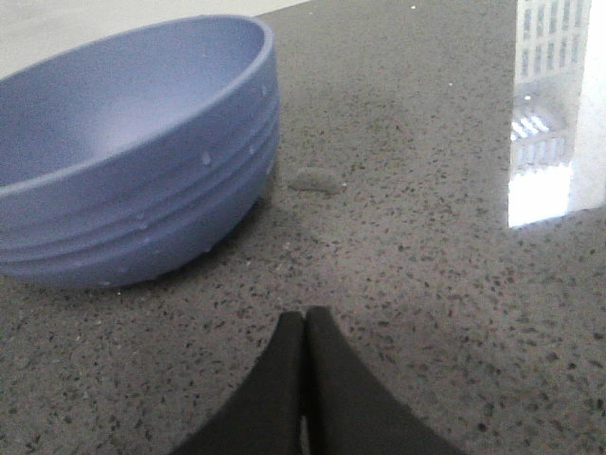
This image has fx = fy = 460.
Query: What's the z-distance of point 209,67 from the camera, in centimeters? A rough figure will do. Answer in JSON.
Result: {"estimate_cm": 23}
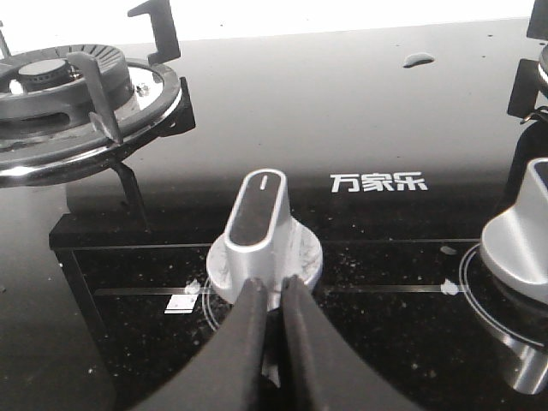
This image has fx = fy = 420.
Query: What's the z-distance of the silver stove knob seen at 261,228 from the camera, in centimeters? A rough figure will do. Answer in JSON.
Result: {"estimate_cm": 14}
